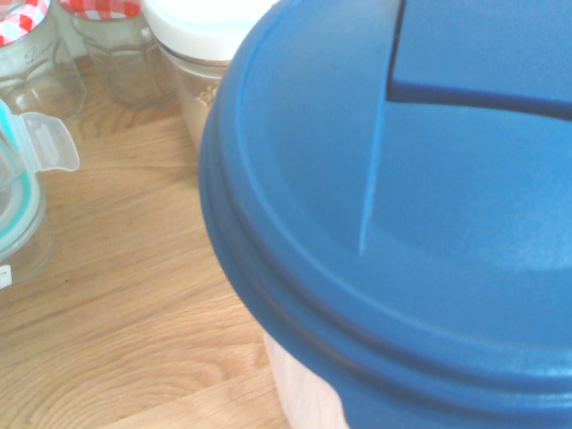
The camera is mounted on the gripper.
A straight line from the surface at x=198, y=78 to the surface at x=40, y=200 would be 113 mm long.
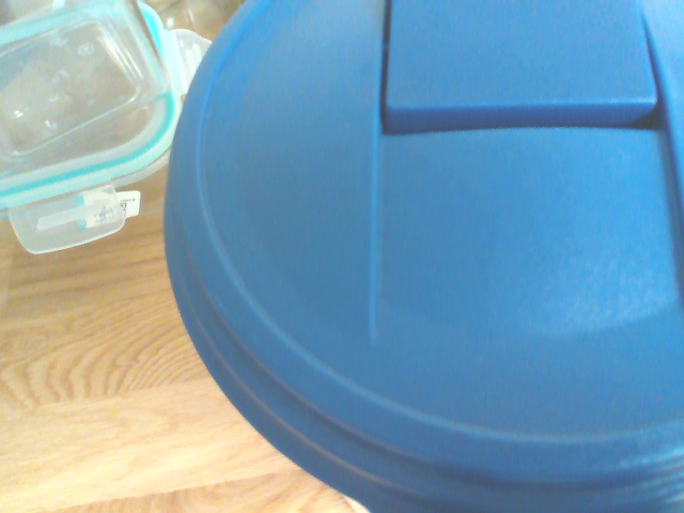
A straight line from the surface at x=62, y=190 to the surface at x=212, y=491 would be 155 mm long.
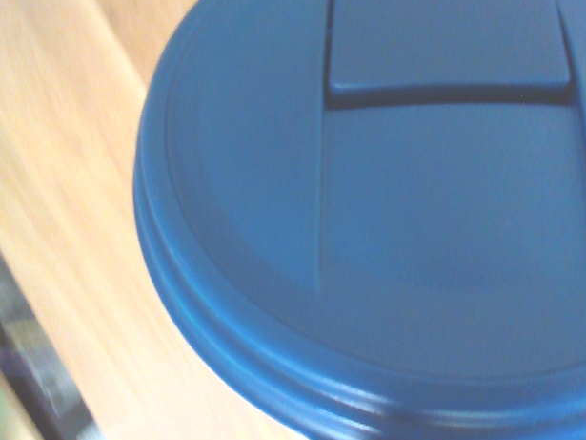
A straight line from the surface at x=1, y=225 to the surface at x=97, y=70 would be 131 mm long.
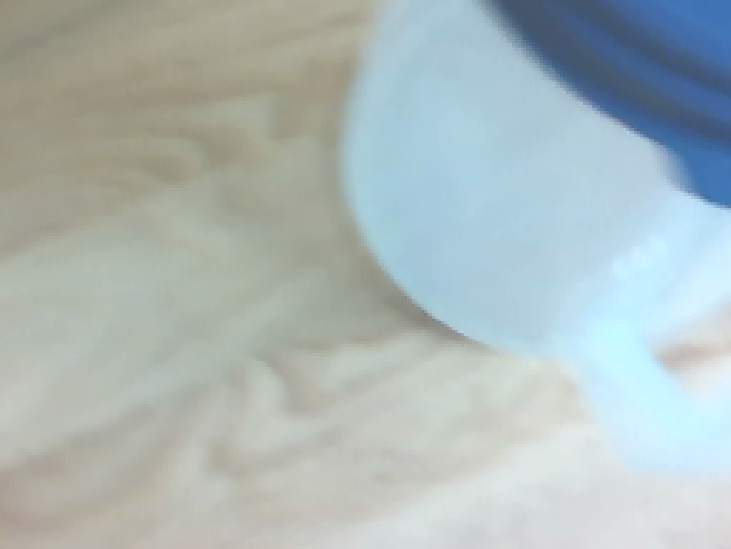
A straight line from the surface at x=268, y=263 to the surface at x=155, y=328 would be 35 mm long.
